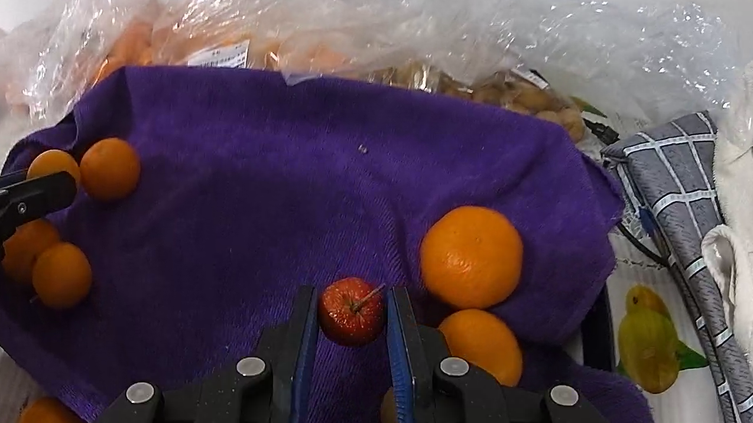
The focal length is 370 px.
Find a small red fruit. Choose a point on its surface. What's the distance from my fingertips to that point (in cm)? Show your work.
Where the fingertips would meet: at (355, 305), depth ≈ 12.9 cm
Small red fruit: at (351, 310), depth ≈ 10.9 cm
Ahead = object depth − fingertip depth = 10.9 − 12.9 = -2.0 cm
Right of the fingertips ≈ -0.1 cm
Down from the fingertips ≈ -0.4 cm
Total distance = √(ahead² + right² + down²) = √((-2.0)² + (-0.1)² + (-0.4)²) = 2.0 cm
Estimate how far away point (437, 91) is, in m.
0.207
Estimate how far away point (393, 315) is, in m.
0.101
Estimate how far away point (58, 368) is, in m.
0.093
